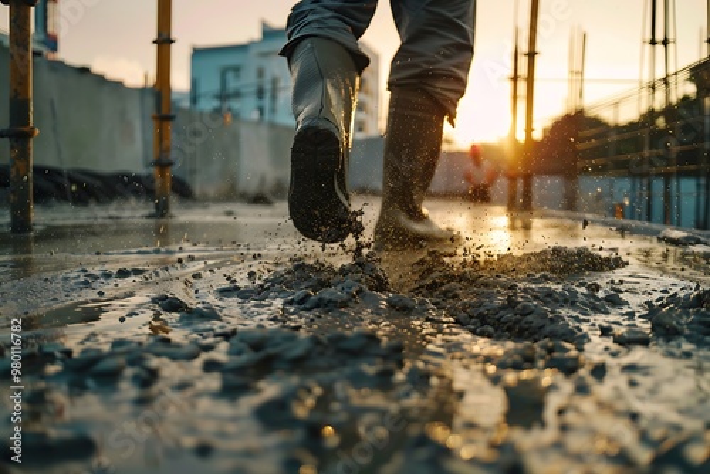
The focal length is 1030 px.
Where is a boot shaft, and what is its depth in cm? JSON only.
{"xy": [411, 148], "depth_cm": 199.0}
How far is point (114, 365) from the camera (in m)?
1.61
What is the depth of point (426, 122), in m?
1.99
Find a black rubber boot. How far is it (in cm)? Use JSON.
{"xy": [321, 138], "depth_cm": 184.0}
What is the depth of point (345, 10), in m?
1.93
